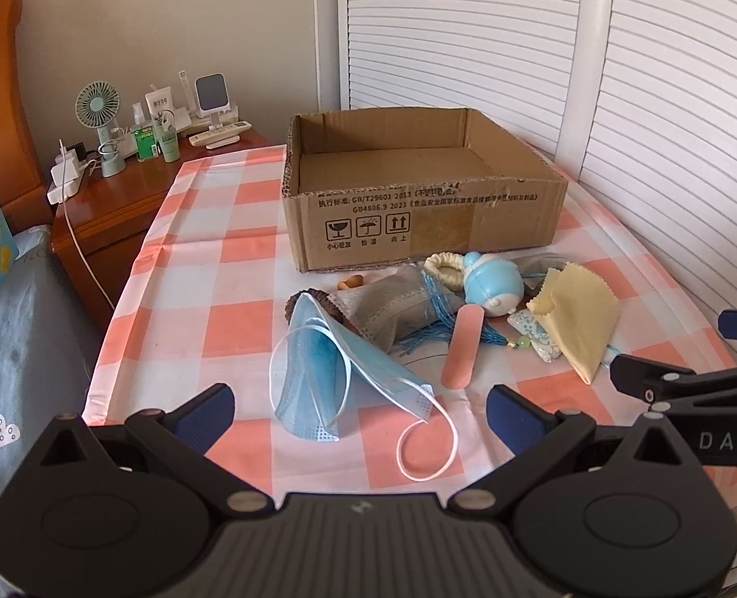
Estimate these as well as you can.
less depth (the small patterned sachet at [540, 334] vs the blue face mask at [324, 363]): The blue face mask
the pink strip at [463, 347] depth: 25.7 centimeters
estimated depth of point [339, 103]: 105.4 centimeters
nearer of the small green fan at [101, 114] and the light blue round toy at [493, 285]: The light blue round toy
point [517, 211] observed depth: 31.4 centimeters
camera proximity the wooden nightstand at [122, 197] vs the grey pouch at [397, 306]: The grey pouch
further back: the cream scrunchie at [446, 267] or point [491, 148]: Point [491, 148]
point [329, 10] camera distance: 84.5 centimeters
